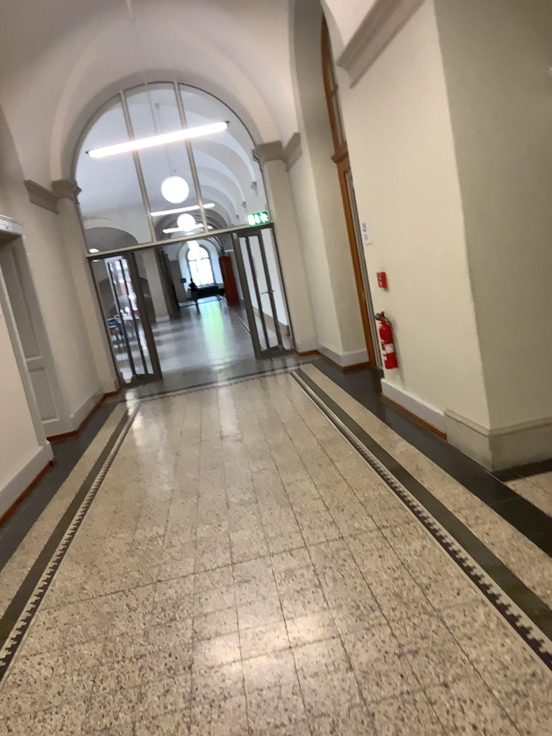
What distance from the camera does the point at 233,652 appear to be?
247 centimetres

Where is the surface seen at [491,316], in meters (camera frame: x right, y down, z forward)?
(1.29, -0.30, 3.67)

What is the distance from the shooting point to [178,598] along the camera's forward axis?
297 centimetres

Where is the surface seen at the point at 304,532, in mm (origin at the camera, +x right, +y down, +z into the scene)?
(155, 931, 3430)

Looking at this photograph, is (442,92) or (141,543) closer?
(442,92)

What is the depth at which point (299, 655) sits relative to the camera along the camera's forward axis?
7.78ft

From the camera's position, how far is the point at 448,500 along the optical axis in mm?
3473

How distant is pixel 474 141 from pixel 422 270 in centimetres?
103

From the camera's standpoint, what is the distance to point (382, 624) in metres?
2.47

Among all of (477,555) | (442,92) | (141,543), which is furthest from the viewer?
(141,543)

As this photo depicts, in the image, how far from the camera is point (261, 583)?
2959 millimetres

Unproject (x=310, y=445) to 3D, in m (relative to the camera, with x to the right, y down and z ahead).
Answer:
(0.27, 0.65, 4.97)

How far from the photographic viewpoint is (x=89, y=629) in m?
2.85

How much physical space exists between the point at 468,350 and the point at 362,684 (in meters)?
2.22

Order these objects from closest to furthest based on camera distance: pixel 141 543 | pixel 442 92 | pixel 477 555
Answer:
pixel 477 555, pixel 442 92, pixel 141 543

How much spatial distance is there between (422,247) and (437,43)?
129 centimetres

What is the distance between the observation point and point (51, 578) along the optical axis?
347cm

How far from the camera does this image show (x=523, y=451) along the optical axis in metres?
3.75

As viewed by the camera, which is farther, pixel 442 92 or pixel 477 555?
pixel 442 92

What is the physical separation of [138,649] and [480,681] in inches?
55.1

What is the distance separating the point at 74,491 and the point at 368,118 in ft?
12.4

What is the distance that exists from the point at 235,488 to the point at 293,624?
1774 mm
